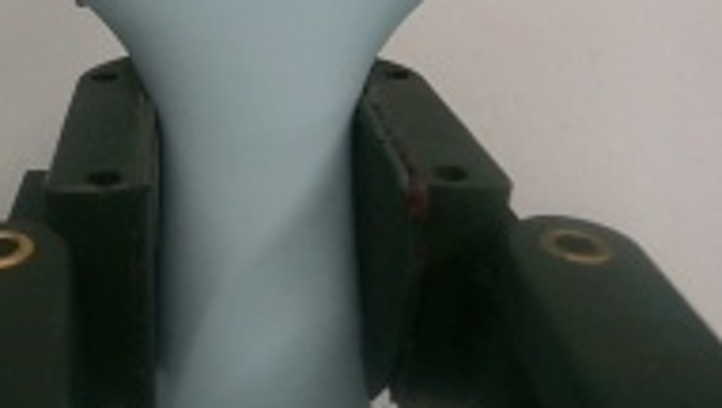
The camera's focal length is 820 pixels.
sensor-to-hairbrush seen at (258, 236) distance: 9.0 cm
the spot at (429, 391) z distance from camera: 8.6 cm
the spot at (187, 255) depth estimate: 9.1 cm
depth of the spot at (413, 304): 8.1 cm
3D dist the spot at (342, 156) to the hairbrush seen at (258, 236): 1.3 cm
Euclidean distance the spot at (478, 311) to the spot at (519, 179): 12.7 cm
